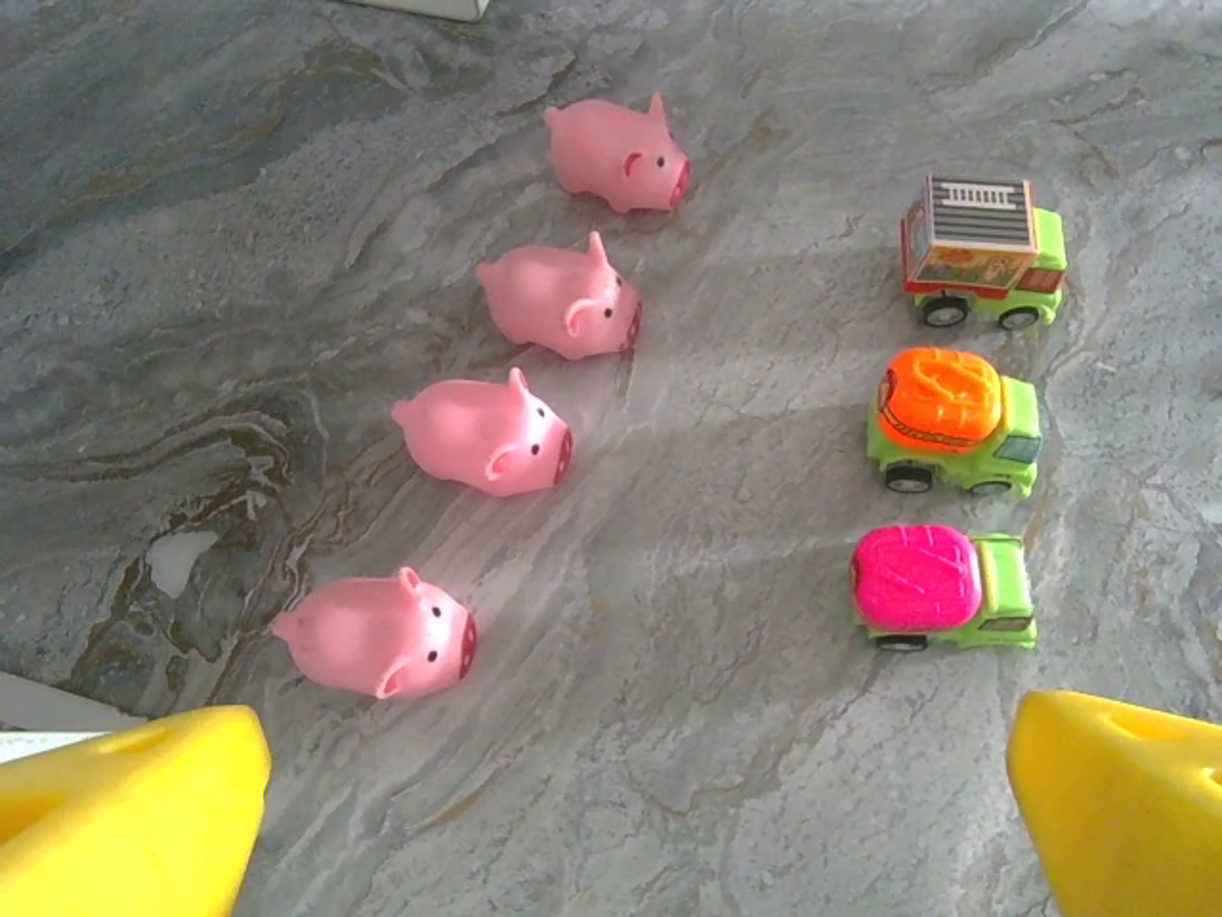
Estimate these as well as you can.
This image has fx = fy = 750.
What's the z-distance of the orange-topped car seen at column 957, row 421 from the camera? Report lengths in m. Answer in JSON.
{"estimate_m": 0.189}
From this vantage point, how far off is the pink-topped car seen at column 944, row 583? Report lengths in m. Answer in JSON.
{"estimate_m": 0.176}
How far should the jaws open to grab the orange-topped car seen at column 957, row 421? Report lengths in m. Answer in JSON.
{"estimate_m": 0.042}
